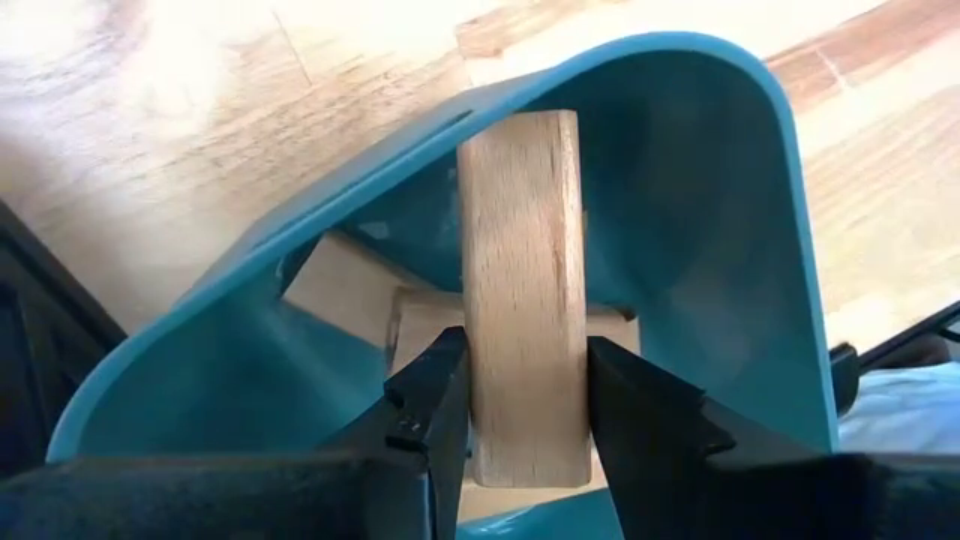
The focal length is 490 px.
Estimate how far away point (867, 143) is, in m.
0.20
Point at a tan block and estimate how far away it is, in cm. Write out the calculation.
Position in the image: (522, 285)
Edges: (462, 303), (585, 298)
Span in the image = √((585 − 462)² + (303 − 298)²) = 123 px
Actual span ≈ 2.4 cm
Depth = focal length × actual span / span in the image = 490 × 2.4 / 123 = 9.6 cm
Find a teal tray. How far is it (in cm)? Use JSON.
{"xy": [720, 225], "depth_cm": 11.9}
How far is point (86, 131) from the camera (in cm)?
12.0
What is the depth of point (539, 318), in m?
0.09
